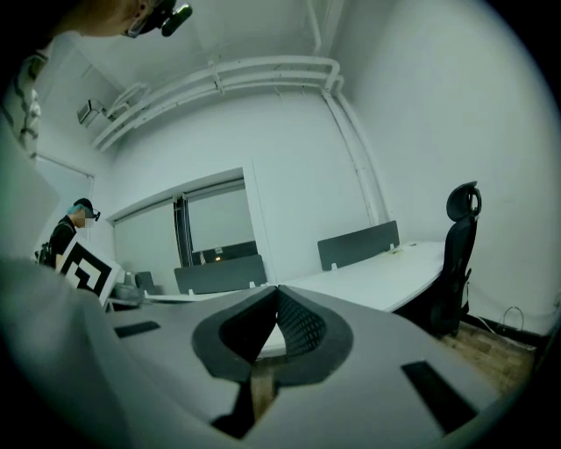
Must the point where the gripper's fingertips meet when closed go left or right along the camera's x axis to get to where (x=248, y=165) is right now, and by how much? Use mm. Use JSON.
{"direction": "left", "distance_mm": 268}

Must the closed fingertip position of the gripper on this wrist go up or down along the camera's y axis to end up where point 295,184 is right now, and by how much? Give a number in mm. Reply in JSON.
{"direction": "up", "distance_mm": 384}

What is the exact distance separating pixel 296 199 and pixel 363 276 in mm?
766

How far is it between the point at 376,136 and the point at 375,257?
1.212 metres

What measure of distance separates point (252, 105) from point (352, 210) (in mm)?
1568

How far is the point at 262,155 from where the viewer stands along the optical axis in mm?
1149

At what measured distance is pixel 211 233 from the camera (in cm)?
124.3

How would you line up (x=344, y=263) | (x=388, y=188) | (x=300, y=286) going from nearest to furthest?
(x=300, y=286)
(x=344, y=263)
(x=388, y=188)

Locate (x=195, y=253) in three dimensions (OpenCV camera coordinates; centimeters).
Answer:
(-86.1, 32.3, 121.4)

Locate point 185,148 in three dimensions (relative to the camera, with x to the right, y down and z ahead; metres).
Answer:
(-1.002, -0.792, 1.142)

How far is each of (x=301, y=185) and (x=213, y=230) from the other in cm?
94.5

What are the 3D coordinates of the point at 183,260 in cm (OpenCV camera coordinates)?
(-99.7, 40.3, 118.8)

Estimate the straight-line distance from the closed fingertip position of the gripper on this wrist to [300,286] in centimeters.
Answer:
82.3

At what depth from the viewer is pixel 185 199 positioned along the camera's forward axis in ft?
4.108

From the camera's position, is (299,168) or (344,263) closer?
(344,263)

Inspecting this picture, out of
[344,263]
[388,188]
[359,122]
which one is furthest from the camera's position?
[359,122]

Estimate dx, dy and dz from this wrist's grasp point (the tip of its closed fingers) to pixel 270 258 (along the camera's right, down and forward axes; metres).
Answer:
(-0.062, 0.239, 0.951)

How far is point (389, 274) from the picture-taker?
0.603 meters

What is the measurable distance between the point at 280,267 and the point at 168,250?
1.188m

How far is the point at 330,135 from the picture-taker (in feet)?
3.943

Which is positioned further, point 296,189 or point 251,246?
point 251,246

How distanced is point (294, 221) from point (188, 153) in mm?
1286

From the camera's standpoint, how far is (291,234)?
42.70 inches

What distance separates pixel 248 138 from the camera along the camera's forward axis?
3.826 feet

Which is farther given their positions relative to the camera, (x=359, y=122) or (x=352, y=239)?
(x=359, y=122)

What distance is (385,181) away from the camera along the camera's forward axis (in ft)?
3.553

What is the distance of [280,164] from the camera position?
1145mm
